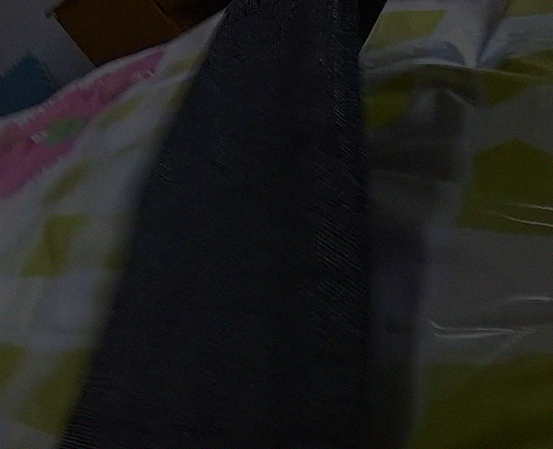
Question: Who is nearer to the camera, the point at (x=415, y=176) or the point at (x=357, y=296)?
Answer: The point at (x=357, y=296) is closest.

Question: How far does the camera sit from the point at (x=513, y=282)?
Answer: 0.171 m from the camera.

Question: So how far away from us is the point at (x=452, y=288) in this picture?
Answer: Approximately 0.184 m.

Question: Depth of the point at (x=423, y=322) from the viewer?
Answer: The depth is 0.180 m.

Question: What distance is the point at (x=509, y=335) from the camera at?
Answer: It's about 0.158 m away.

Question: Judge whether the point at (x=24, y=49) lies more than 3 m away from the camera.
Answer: Nope

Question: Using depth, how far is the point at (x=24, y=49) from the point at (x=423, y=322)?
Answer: About 2.389 m, straight-line.

